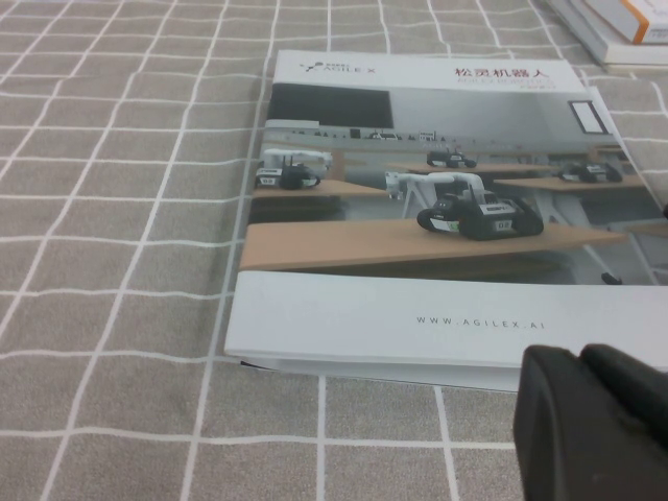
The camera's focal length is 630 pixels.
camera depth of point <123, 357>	27 centimeters
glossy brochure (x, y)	<418, 209>
